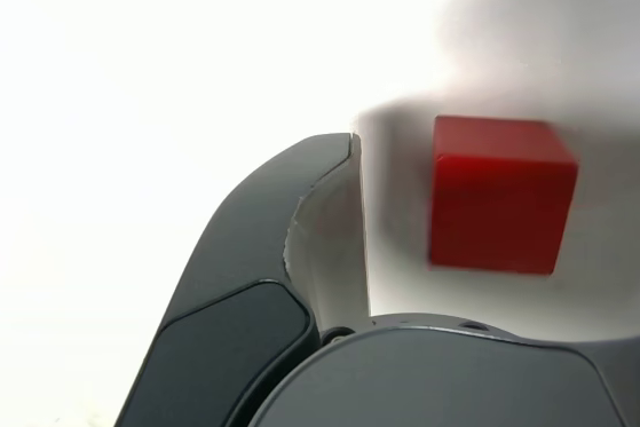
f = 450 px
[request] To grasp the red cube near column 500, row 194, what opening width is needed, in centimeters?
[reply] Just about 3.9 cm.
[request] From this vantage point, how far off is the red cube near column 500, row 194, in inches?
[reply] I'd estimate 4.9 in.
